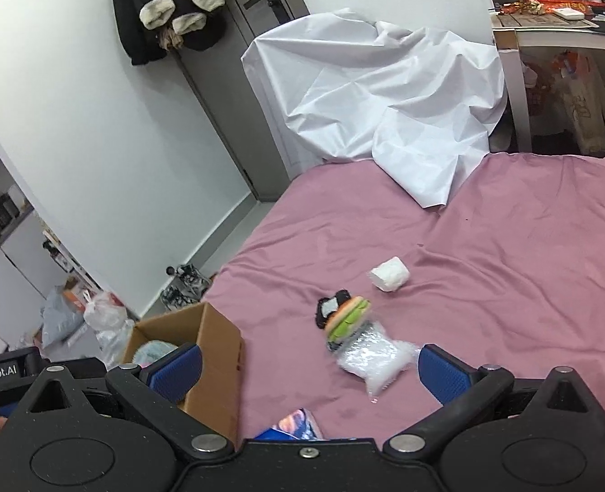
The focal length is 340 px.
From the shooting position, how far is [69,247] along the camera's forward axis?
1.212m

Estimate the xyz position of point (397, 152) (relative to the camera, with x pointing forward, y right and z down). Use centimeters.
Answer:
(62.6, 18.5, -18.5)

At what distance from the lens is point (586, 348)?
22.1 cm

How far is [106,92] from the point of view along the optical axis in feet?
3.783

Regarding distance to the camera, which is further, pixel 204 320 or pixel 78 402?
pixel 204 320

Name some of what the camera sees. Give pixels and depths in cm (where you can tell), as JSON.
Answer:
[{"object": "burger plush", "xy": [347, 317], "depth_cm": 34.9}, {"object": "clear plastic packet", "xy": [374, 360]}]

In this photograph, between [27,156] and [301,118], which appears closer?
[301,118]

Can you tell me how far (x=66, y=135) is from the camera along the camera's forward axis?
1.059 metres

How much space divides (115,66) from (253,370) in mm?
1419

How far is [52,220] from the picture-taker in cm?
108.3

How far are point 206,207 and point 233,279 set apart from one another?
1.133 m

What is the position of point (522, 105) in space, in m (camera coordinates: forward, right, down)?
(0.540, 0.447, -0.296)

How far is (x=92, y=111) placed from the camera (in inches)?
44.28

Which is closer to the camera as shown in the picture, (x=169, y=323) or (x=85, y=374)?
(x=85, y=374)

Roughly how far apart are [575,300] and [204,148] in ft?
5.304

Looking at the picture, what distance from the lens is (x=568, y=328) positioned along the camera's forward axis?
0.249 meters

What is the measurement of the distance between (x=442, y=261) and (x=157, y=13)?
1199 millimetres

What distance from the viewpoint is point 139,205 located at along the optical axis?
4.465ft
